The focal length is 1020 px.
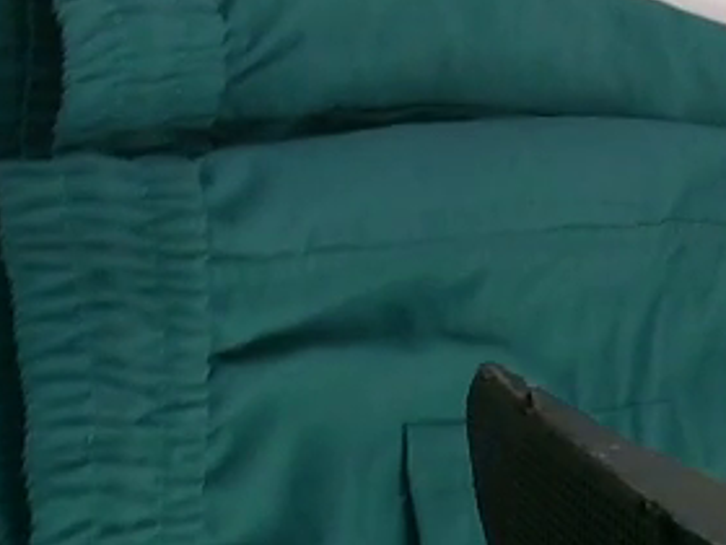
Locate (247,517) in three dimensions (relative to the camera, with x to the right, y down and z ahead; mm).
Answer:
(-27, 57, 234)

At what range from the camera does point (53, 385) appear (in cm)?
19.3

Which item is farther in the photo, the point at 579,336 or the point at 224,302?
the point at 579,336

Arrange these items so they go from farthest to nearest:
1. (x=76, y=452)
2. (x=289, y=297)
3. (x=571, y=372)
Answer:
(x=571, y=372) > (x=289, y=297) > (x=76, y=452)

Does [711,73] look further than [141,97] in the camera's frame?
Yes

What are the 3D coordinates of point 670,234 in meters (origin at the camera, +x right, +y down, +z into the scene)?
(0.104, -0.014, 0.371)

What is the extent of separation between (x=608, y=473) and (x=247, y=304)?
0.453ft

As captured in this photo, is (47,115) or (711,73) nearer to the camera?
(47,115)

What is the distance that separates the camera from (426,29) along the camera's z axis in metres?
0.29

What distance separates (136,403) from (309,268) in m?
0.06

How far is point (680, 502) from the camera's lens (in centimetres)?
9.8

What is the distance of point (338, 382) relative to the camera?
0.26 metres

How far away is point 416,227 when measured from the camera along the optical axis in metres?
0.28

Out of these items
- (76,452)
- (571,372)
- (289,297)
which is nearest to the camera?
(76,452)

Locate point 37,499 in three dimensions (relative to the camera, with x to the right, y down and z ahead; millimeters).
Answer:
(-64, 44, 189)

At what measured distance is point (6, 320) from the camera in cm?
20.0

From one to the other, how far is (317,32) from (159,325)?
9.2 cm

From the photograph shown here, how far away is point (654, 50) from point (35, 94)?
0.746 feet

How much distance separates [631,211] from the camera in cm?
35.4

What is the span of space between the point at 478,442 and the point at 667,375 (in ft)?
0.82

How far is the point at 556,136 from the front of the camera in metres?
0.32

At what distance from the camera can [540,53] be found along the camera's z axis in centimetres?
32.4

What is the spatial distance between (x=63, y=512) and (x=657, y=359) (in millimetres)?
246
